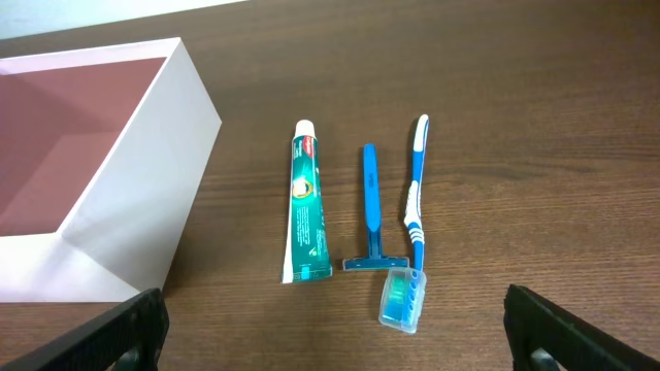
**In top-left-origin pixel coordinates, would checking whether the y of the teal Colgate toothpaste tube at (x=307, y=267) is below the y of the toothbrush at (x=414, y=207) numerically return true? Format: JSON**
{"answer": "no"}

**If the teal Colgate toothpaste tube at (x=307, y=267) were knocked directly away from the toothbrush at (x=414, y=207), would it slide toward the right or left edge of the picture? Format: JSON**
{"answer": "left"}

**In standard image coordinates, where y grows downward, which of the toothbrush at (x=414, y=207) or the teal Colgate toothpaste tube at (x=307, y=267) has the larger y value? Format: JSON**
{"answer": "the teal Colgate toothpaste tube"}

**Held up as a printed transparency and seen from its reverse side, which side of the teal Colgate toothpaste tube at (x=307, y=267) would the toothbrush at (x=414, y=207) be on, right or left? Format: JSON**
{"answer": "left"}

